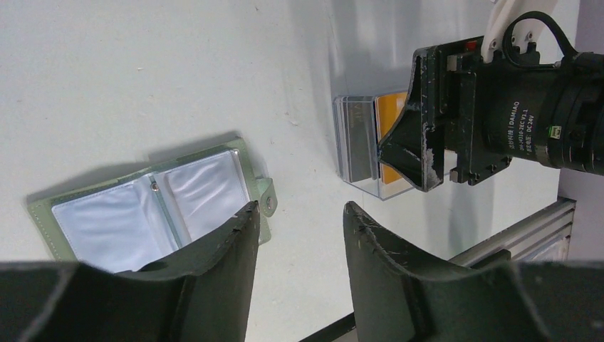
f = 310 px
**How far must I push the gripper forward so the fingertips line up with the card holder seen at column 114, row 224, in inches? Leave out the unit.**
1.5

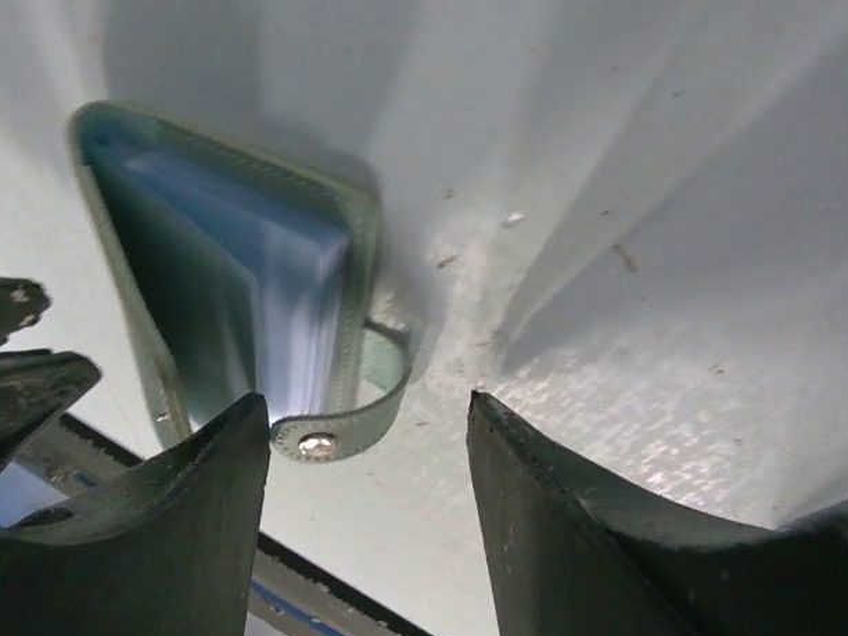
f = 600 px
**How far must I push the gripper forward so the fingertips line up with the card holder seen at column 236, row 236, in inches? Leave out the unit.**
0.9

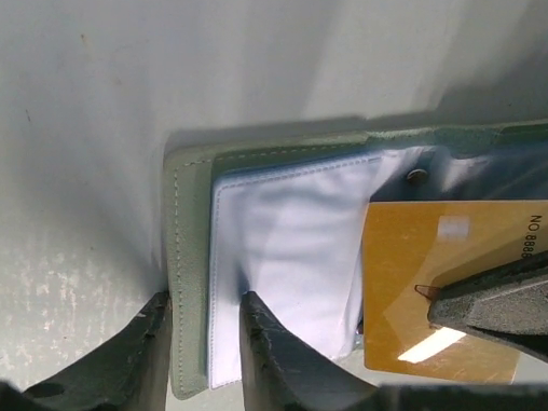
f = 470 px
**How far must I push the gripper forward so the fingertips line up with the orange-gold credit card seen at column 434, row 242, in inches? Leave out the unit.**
0.6

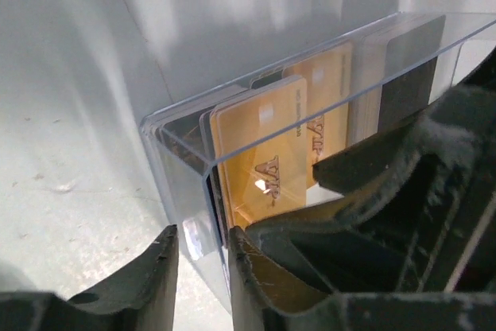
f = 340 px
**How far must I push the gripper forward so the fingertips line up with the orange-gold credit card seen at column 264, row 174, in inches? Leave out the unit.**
1.8

